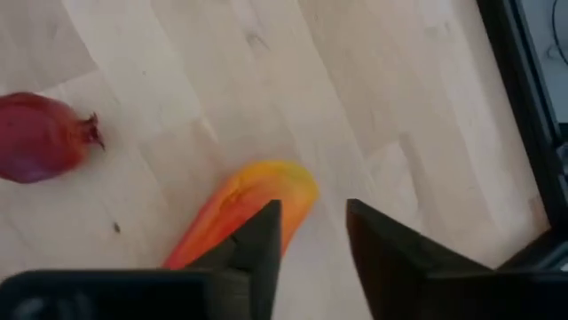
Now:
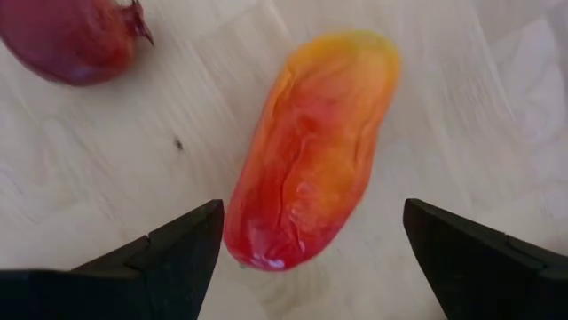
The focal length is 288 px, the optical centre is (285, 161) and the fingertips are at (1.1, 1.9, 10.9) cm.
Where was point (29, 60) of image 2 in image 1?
out of view
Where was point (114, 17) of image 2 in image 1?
[73, 128]
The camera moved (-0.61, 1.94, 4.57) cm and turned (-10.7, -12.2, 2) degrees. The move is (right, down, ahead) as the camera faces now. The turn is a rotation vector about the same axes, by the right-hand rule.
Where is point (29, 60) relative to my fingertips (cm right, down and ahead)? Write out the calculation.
Match in image 1: out of view, so can't triangulate
Depth ≈ 11.6 cm
Right of the camera = (x − centre x) × depth ÷ focal length = (29 − 285) × 11.6 ÷ 288 = -10.3 cm
Down from the camera = (y − centre y) × depth ÷ focal length = (60 − 161) × 11.6 ÷ 288 = -4.1 cm
Offset = (right, down, depth) − fingertips = (-10.3, -4.1, 11.6) − (1.1, 1.9, 10.9) = (-11.4, -6.0, 0.7) cm
If I closed now, would that point be between the fingertips? no
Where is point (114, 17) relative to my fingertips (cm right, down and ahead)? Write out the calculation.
Match in image 1: (73, 128)
Lens distortion: small
Corrected for the turn = (73, 128) rotated by (10.7, 12.2, -2) degrees = (149, 85)
Shift in y = 85 − 17 = 68 px
Pixels from centre = 85 − 161 = -76 px
Depth = (focal length × move down − pixels from centre × move ahead) ÷ shift = (288 × 1.94 − (-76) × 4.57) ÷ 68 = (558.72 − (-347.32)) ÷ 68 = 906.04 ÷ 68 = 13.3 cm
Right of the camera ≈ -8.0 cm
Down from the camera ≈ -6.8 cm
Offset = (right, down, depth) − fingertips = (-8.0, -6.8, 13.3) − (1.1, 1.9, 10.9) = (-9.1, -8.7, 2.4) cm
If I closed now, would that point be between the fingertips? no
